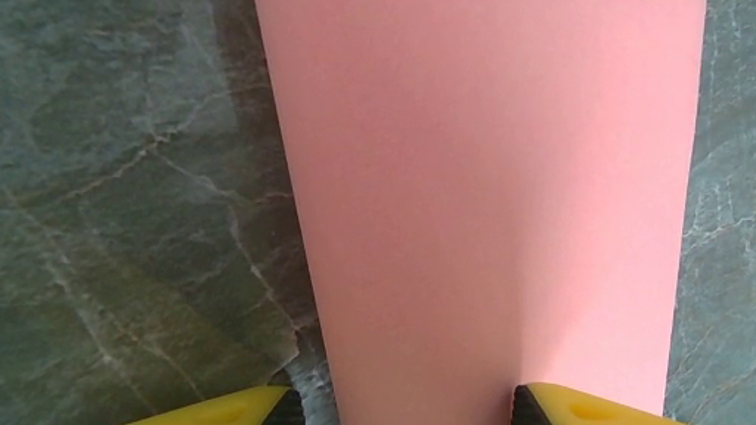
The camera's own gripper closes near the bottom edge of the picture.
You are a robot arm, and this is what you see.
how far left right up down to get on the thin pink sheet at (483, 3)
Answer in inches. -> right: 0.4 inches and up: 2.4 inches
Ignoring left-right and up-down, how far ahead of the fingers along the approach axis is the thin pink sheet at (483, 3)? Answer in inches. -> around 0.3 inches
